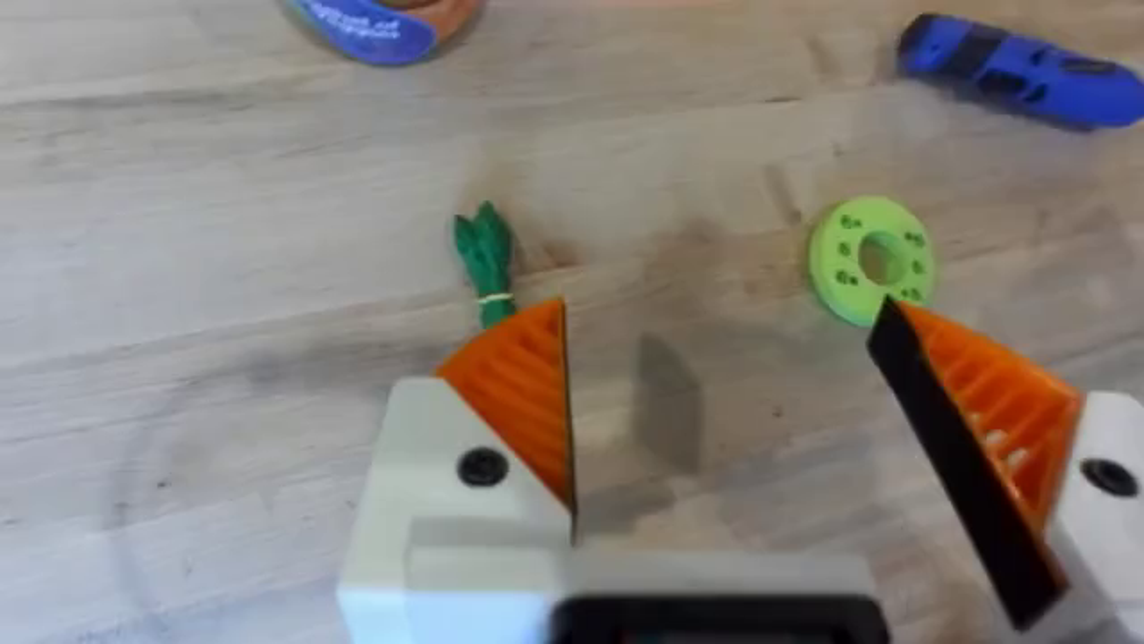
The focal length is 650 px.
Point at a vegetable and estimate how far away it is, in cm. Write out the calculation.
Position in the image: (485, 262)
Opposite edges: (464, 271), (512, 256)
Size in pixels = √((512 − 464)² + (271 − 256)²) = 50 px
Real size ≈ 3.2 cm
Depth = focal length × real size / size in pixels = 650 × 3.2 / 50 = 41.6 cm
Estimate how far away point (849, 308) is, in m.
0.463
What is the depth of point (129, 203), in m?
0.373
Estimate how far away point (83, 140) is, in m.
0.375
